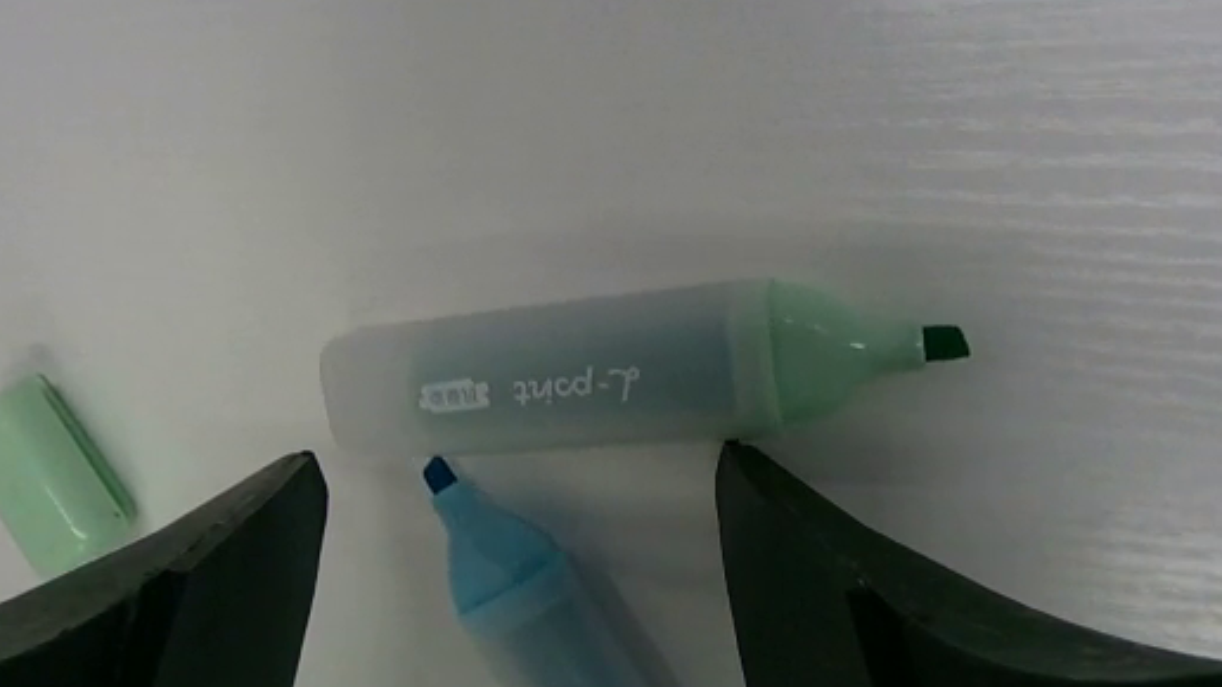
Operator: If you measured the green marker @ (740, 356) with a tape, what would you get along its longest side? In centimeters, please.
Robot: It measures roughly 11.2 centimeters.
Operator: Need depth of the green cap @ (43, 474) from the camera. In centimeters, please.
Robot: 19.5 centimeters.
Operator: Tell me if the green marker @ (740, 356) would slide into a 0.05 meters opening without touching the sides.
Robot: Yes.
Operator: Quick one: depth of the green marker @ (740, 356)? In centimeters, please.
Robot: I'd say 13.9 centimeters.
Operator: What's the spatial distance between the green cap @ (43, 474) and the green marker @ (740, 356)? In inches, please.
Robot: That's roughly 5.8 inches.
